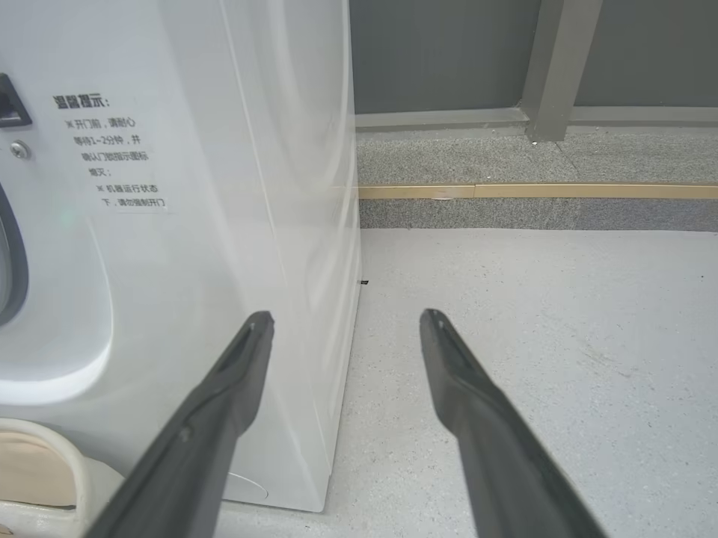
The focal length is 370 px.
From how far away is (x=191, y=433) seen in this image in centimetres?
6.7

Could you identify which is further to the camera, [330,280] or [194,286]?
[330,280]

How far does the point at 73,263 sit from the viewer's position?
212 millimetres

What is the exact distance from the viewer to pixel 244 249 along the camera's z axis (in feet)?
0.61

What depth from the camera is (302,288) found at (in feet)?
0.95

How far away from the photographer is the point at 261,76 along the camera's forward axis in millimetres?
191

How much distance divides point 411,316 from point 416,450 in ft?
0.82

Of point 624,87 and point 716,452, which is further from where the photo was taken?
point 624,87

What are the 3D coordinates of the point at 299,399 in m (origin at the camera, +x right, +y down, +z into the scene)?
(-0.048, 0.104, 0.291)

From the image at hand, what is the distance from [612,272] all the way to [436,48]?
69.2 centimetres

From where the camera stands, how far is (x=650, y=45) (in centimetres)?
89.8

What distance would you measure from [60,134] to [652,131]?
4.255 ft

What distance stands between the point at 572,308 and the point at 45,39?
0.77 meters

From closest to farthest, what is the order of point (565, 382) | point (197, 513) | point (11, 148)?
point (197, 513)
point (11, 148)
point (565, 382)

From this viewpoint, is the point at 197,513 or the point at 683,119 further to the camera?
the point at 683,119

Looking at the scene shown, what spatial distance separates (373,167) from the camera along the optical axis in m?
0.94

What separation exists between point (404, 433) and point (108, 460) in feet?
1.18

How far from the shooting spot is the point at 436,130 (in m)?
1.09

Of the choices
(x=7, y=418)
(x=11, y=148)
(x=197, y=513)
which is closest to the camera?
(x=197, y=513)

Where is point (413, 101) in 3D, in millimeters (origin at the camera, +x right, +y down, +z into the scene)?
(155, -478, 1049)

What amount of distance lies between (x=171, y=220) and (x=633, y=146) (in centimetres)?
113.9

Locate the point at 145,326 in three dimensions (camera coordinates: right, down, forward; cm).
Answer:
(-12.7, 3.4, 21.2)

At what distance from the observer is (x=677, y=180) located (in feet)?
2.62
